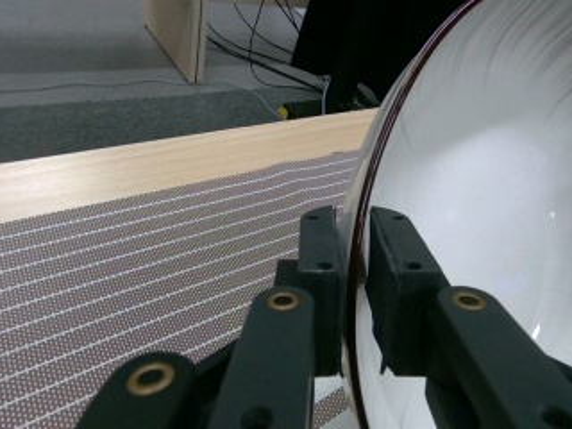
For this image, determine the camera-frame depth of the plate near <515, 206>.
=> 16.1 cm
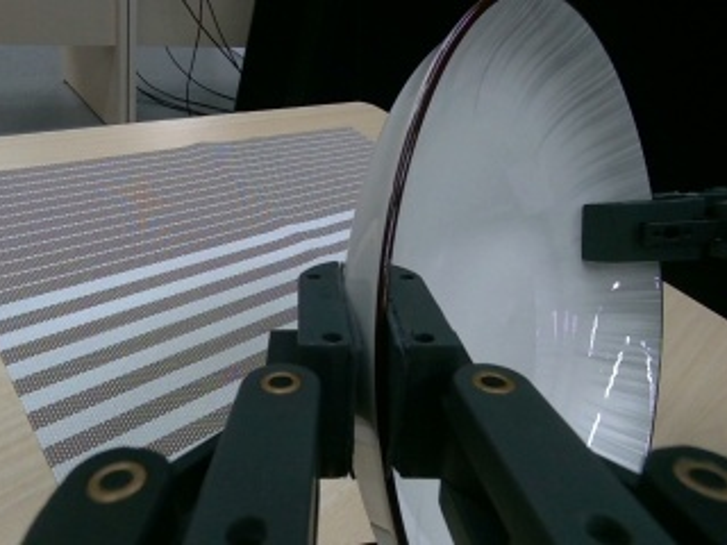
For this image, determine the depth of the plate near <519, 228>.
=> 19.1 cm
